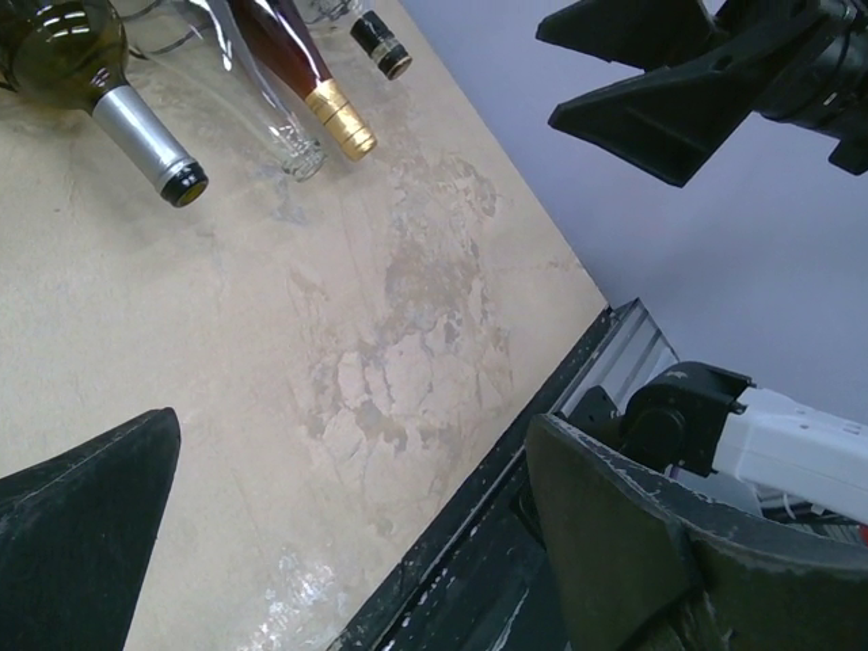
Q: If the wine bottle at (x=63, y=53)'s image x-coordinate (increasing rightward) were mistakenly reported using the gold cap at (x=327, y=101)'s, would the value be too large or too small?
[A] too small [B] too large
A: B
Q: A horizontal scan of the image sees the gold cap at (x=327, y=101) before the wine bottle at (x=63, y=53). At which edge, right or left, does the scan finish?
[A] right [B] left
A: B
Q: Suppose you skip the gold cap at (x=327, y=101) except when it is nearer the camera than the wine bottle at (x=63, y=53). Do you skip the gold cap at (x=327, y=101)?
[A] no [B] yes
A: B
